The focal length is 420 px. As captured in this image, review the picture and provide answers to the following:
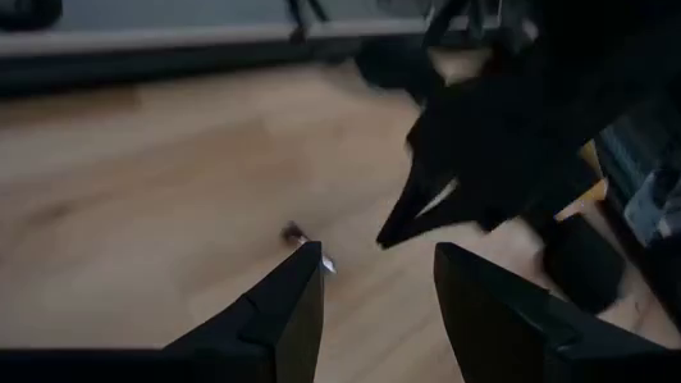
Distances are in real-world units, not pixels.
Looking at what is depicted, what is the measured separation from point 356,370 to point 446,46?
39.3 cm

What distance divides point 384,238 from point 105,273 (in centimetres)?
16.2

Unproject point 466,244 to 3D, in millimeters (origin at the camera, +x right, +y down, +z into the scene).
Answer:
(111, 46, 366)

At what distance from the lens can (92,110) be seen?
23.8 centimetres

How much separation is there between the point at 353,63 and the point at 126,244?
0.257 meters

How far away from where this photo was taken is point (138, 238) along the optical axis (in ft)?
0.731

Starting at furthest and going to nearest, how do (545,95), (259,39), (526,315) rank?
(259,39)
(545,95)
(526,315)

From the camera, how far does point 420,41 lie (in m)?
0.459

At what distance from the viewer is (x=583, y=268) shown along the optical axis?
0.637ft

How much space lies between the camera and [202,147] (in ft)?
0.874

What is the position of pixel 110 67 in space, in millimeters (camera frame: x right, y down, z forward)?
(-133, -72, 238)

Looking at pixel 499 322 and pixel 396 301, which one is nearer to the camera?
pixel 499 322

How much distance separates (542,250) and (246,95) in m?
0.219

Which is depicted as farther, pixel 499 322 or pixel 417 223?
pixel 417 223

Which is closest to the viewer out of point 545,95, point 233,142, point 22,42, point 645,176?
point 545,95

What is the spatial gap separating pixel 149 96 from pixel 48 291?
12.8cm

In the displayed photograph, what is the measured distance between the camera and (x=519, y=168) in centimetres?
16.6

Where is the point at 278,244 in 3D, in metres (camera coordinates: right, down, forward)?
(-0.040, 0.034, 0.267)

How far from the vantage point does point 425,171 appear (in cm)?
23.6

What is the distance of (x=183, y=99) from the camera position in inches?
10.76

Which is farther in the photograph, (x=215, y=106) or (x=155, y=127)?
(x=215, y=106)

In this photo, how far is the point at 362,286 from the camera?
0.945ft

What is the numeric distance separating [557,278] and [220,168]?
0.203 metres
